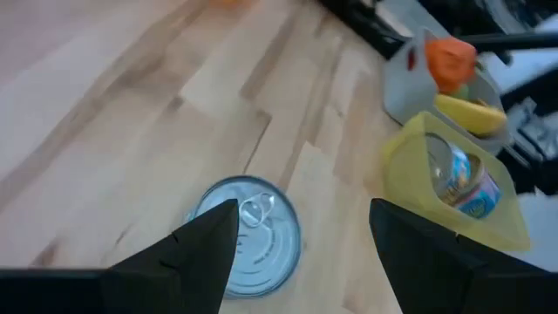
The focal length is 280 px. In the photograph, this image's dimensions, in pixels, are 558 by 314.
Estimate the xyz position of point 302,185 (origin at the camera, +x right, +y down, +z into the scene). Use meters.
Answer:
(0.022, 0.026, 0.284)

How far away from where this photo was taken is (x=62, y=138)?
0.192 m

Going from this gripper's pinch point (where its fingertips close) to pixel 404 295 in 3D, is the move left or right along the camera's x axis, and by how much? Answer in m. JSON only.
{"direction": "right", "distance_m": 0.026}

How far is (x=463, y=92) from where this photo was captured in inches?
16.59

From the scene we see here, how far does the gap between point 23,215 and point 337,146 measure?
0.282 metres

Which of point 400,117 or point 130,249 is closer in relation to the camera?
point 130,249

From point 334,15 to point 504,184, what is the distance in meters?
0.362

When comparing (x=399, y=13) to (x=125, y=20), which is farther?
(x=399, y=13)

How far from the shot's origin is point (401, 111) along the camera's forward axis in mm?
411

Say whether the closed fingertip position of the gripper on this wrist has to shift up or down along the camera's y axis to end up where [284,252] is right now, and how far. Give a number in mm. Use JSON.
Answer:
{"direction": "down", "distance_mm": 50}

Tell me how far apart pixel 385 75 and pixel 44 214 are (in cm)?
45.8

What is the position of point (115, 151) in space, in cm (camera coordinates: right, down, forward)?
(-12.2, -0.6, 20.7)

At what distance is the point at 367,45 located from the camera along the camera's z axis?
0.488 meters

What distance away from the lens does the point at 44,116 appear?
0.192 m

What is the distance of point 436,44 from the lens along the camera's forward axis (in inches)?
14.69

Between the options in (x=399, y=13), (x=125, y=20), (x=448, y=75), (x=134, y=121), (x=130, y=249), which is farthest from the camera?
(x=399, y=13)

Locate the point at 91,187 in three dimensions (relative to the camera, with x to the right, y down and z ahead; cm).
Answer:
(-12.8, 1.9, 18.9)

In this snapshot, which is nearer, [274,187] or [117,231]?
[117,231]

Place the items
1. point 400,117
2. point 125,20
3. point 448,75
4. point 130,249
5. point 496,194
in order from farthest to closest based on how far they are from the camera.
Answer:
1. point 400,117
2. point 448,75
3. point 496,194
4. point 125,20
5. point 130,249

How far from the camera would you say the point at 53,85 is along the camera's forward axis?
0.667ft

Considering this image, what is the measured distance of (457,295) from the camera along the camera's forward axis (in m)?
0.061

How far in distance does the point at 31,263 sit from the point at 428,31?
49.8 cm

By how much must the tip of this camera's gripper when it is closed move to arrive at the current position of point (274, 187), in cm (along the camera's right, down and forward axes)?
(-1.6, 0.4, 12.0)

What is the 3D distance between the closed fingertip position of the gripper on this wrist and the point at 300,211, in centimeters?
16.2

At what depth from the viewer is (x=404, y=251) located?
0.268 ft

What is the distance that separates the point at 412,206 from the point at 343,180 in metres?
0.083

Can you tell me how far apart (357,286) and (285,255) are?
0.102 metres
